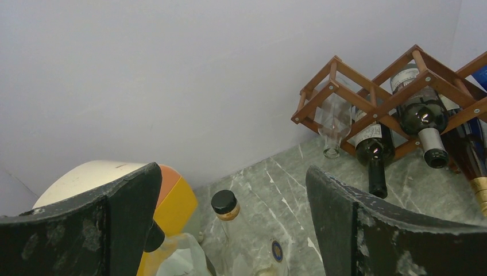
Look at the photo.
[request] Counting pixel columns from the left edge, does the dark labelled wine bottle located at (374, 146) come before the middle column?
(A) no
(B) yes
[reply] A
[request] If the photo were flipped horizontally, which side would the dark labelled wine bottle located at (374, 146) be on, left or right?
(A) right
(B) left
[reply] B
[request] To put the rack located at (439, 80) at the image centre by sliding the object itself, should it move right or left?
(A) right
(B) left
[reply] B
